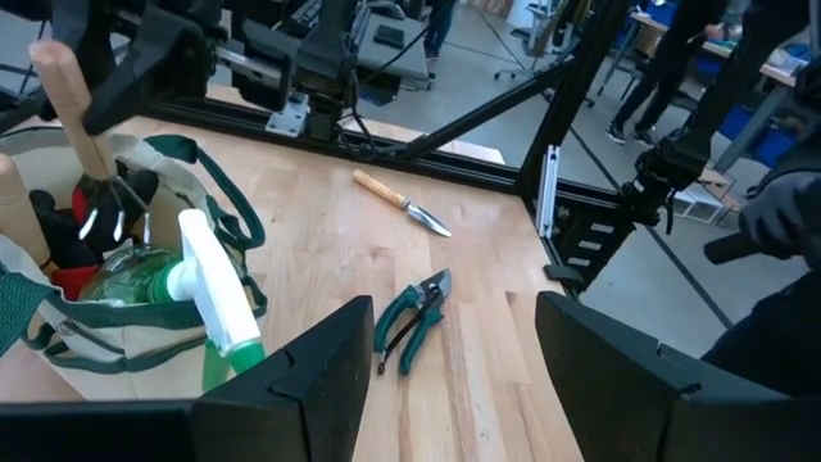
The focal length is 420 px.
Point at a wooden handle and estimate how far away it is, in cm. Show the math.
Position in the image: (60, 78)
Edge pixels: (45, 40), (105, 179)
Span in the image = √((105 − 45)² + (179 − 40)²) = 151 px
Physical span ≈ 7.7 cm
Distance = focal length × physical span ÷ span in the image = 420 × 7.7 ÷ 151 = 21.4 cm
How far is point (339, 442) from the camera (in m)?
0.076
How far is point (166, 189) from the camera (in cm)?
31.0
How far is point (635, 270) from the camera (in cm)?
231.3
